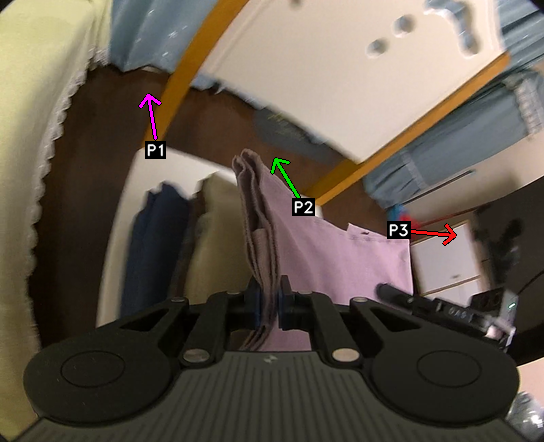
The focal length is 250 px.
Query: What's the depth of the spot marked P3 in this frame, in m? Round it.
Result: 1.5
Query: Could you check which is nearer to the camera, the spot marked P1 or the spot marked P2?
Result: spot marked P1
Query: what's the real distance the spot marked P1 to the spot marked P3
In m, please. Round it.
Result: 2.0
